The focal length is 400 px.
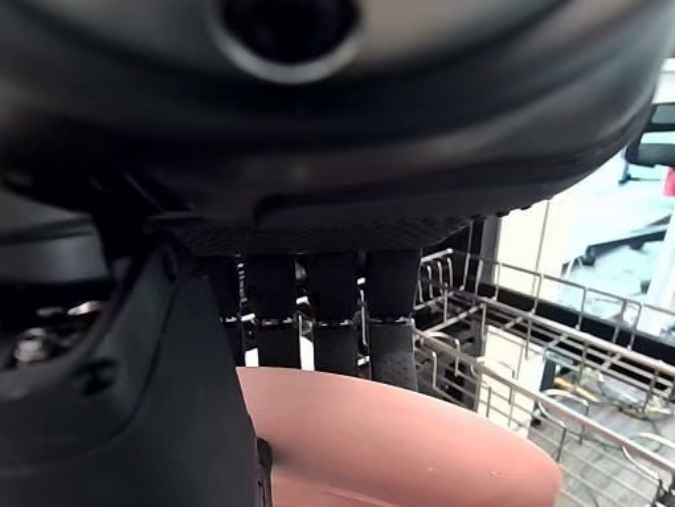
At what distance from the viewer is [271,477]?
0.104 metres

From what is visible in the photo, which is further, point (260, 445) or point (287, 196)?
point (260, 445)

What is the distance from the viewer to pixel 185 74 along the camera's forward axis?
0.159 feet

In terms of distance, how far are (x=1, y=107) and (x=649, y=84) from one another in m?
0.090

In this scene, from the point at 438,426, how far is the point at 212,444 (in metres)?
0.067

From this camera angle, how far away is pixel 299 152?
58mm

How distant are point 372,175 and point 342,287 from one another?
0.074 metres

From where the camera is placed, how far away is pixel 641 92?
65mm

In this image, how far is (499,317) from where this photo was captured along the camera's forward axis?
0.597 m

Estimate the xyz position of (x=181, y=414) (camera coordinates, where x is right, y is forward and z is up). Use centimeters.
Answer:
(-2.4, 5.9, -2.5)

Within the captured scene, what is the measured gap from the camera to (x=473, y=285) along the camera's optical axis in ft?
1.890

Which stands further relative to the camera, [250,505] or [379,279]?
[379,279]

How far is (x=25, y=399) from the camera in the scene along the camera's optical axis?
4.4cm

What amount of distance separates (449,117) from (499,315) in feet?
1.944

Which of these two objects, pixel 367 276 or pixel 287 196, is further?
pixel 367 276

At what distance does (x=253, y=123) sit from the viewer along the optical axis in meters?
0.053

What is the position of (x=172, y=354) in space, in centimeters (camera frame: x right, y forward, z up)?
(-2.5, 5.9, -1.5)

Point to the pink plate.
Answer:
[399,461]
